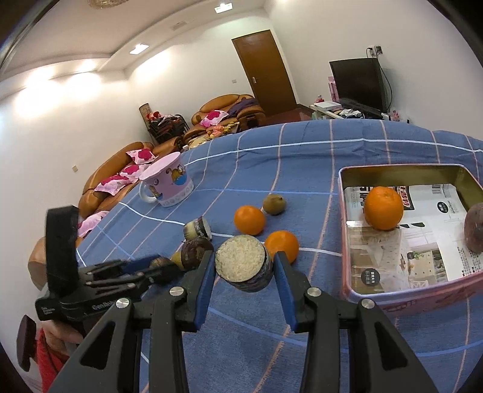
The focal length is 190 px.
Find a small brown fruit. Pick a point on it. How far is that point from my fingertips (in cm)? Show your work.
Where the fingertips would meet: at (245, 259), depth ≈ 12.9 cm
Small brown fruit: at (274, 203), depth ≈ 22.6 cm
Ahead = object depth - fingertip depth = 22.6 - 12.9 = 9.7 cm
Right of the fingertips ≈ 3.7 cm
Down from the fingertips ≈ -4.2 cm
Distance = √(ahead² + right² + down²) = √(9.7² + 3.7² + (-4.2)²) = 11.2 cm
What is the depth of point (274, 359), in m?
0.105
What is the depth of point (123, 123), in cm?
305.7
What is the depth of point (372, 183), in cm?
18.5
